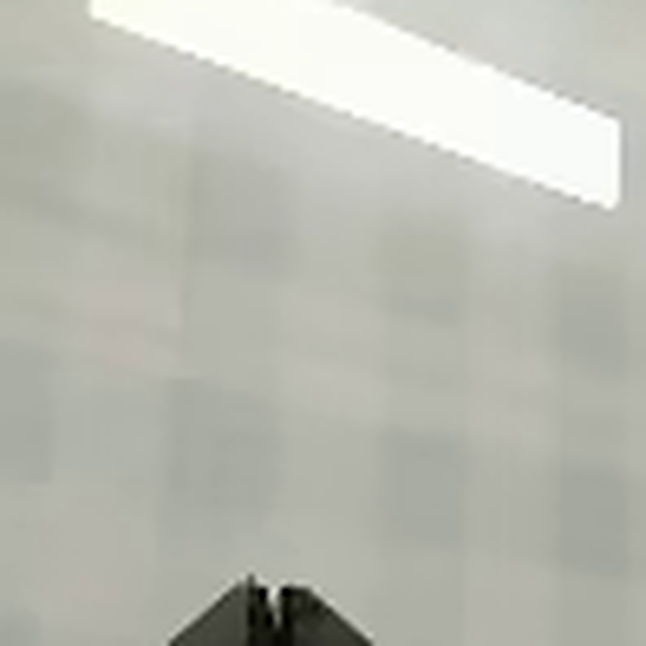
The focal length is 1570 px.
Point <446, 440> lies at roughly 510 millimeters from the camera.
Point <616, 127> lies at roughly 589 millimeters from the camera.
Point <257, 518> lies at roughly 463 millimeters from the camera.
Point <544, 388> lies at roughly 540 millimeters from the camera.
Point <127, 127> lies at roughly 466 millimeters from the camera.
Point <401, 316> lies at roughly 511 millimeters from the camera.
